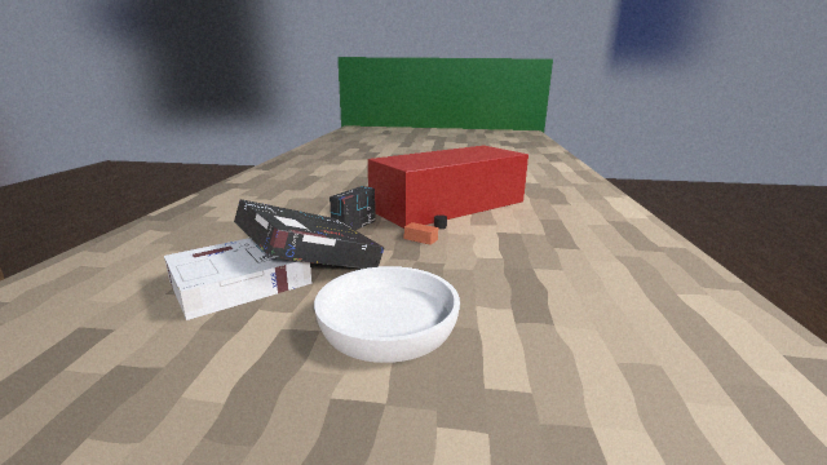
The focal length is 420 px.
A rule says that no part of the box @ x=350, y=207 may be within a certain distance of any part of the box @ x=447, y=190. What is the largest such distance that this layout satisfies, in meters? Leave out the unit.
0.015
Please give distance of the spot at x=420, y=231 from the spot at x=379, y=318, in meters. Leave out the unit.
0.163
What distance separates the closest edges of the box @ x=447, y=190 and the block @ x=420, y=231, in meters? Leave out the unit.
0.016
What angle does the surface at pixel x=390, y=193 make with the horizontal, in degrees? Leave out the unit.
90
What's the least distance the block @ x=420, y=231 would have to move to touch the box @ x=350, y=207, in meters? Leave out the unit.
0.062
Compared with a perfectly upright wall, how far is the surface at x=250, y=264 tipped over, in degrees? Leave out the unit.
90
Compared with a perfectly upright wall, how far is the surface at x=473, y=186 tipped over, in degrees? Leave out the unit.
0
